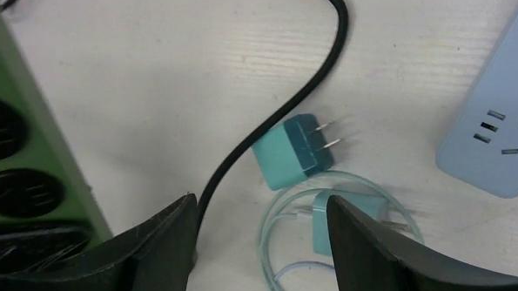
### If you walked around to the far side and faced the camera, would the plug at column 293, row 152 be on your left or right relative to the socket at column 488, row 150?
Right

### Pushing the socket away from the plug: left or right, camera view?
Right

